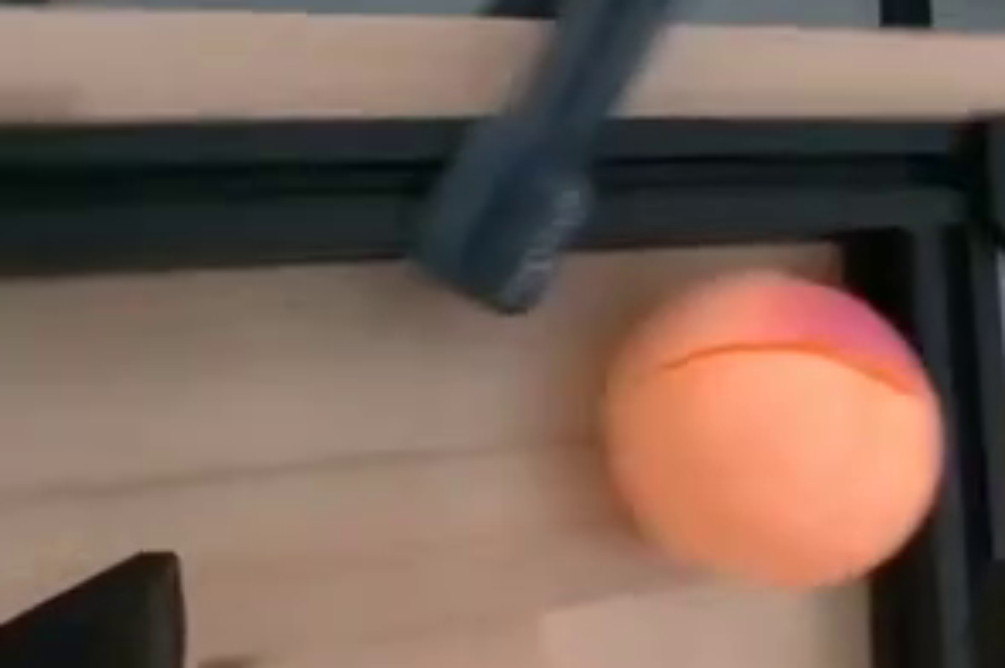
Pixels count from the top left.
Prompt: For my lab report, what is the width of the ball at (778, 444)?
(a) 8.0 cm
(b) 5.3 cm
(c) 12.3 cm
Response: b

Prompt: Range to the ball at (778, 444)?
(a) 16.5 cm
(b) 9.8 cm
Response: a

